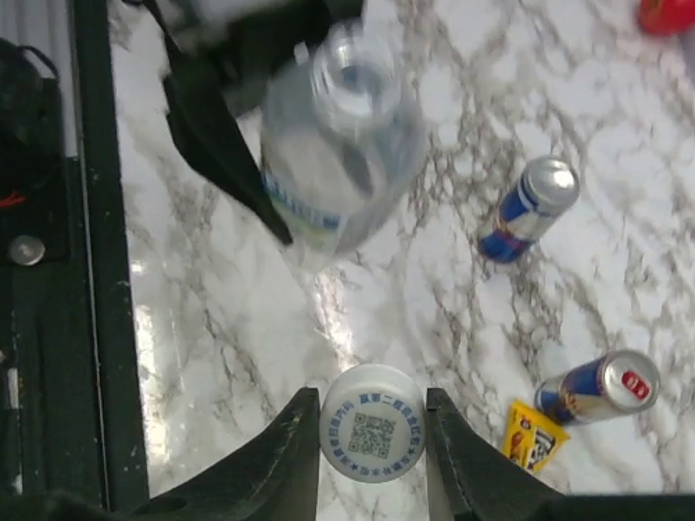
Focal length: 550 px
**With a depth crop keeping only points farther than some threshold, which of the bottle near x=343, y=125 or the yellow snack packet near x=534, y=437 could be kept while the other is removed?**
the yellow snack packet

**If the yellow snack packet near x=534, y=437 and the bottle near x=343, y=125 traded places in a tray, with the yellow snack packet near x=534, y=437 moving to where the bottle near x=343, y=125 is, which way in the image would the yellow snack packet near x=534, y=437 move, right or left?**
left

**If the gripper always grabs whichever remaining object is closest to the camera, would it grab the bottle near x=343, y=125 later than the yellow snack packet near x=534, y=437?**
no

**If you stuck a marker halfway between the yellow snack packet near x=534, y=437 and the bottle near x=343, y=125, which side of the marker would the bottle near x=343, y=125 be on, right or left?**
left

